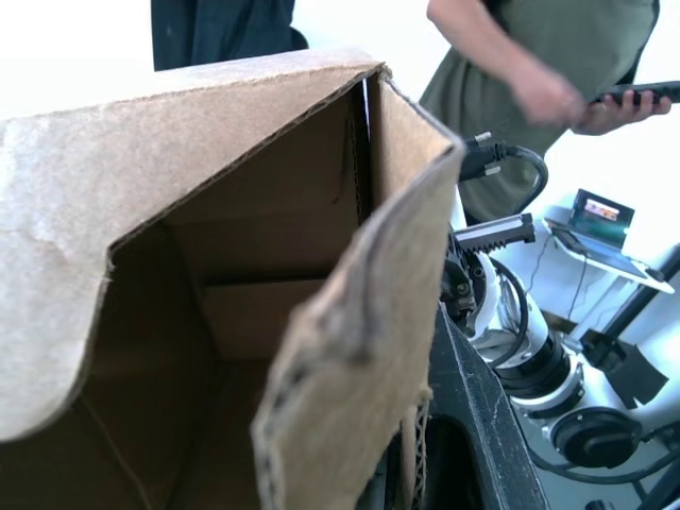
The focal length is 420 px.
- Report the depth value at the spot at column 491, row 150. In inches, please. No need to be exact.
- 9in
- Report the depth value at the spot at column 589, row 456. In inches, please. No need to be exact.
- 14in
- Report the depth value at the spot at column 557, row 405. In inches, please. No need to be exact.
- 13in
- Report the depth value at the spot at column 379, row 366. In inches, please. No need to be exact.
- 2in
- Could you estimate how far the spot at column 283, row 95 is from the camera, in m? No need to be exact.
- 0.06m
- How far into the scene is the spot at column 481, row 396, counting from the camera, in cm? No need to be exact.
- 6cm
